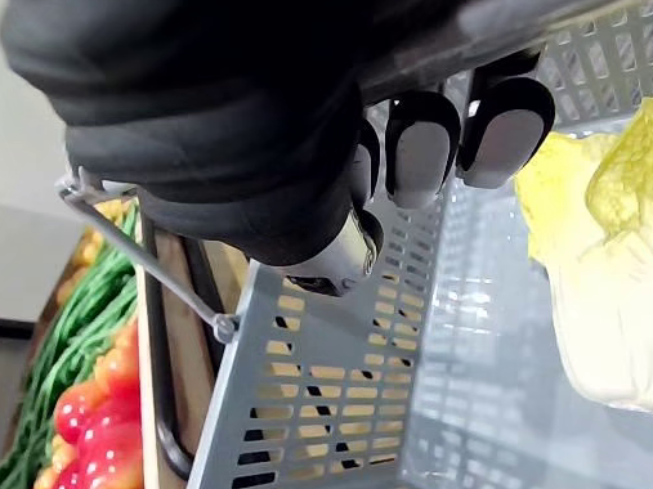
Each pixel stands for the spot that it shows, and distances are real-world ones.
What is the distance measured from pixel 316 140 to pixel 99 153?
3.5 cm

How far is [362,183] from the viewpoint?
10.8cm

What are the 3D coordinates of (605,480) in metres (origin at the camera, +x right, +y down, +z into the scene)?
(0.167, 0.142, 0.224)

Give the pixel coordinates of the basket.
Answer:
[326,439]

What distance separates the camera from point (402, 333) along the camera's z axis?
320mm

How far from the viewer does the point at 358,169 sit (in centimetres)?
10.4

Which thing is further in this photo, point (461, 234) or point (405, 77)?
point (461, 234)

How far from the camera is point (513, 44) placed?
63 mm

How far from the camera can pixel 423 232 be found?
13.05 inches

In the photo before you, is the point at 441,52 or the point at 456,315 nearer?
the point at 441,52

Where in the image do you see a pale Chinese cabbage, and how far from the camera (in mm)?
(631,273), 201 mm

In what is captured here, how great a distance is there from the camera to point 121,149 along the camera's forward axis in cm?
6.2

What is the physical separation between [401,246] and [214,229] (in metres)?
0.25

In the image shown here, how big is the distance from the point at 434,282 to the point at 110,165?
301mm

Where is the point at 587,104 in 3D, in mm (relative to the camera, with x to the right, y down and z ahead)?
(186, -100, 269)

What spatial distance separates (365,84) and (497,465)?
0.973ft

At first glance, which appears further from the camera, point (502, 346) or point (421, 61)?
point (502, 346)

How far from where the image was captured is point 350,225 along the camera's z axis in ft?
0.33

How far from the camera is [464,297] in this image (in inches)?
12.76
